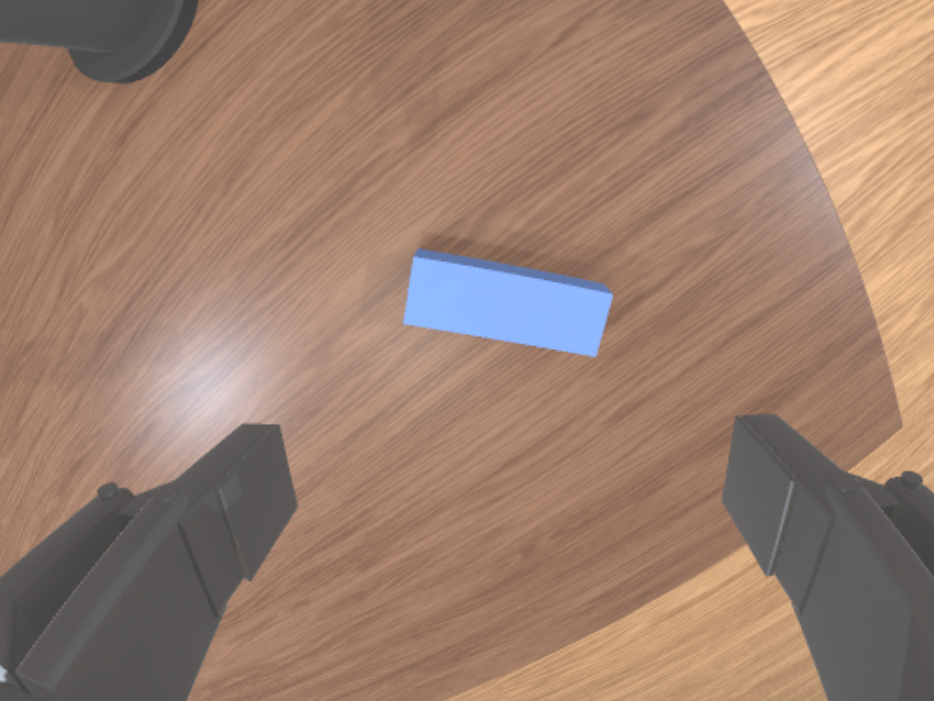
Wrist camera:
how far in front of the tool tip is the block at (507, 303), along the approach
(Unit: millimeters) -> Looks like 167 mm.
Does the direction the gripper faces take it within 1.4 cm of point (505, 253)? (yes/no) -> No
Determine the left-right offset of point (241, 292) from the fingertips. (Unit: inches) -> About 6.3 in left, I think.
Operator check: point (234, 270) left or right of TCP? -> Going by the photo, left.
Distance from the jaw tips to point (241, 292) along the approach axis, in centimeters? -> 17.7 cm along the approach axis.
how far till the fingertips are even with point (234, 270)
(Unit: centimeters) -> 17.5 cm.
